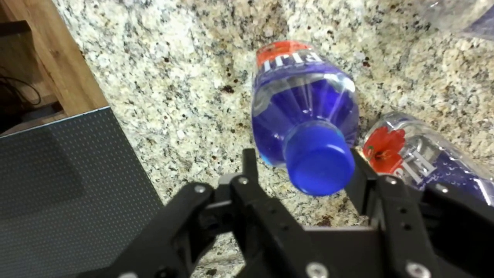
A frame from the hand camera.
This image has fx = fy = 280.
Question: Starting at the FIJI-labelled bottle at <464, 16> and applying the offset to the red flower at <384, 143> twice, on which side of the red flower at <384, 143> do you land, right or left?
a. left b. right
Answer: a

Question: Which side edge of the image is the FIJI-labelled bottle at <464, 16> not nearer to than the red flower at <384, 143>, left or right?
a. right b. left
Answer: b

